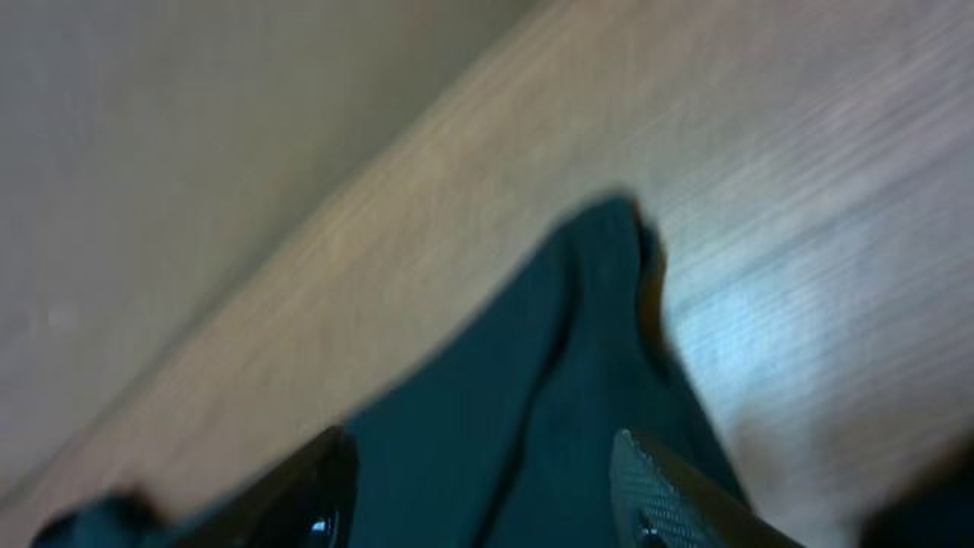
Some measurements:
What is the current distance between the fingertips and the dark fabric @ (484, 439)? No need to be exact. 0.14 m
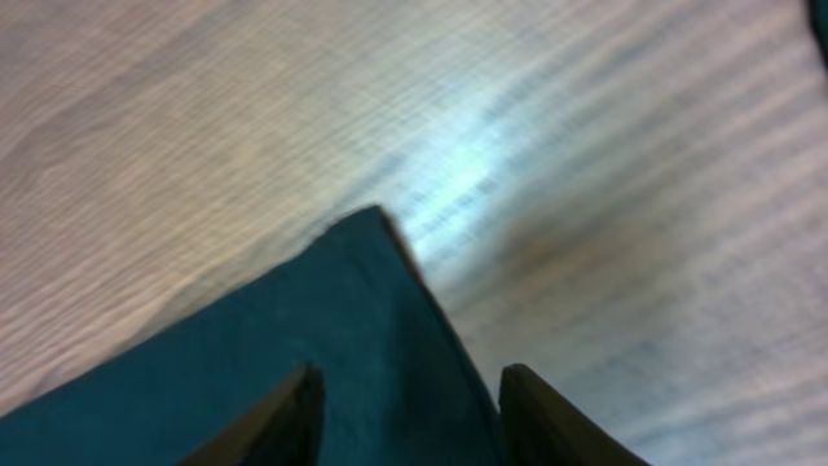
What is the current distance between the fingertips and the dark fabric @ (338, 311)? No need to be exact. 0.07 m
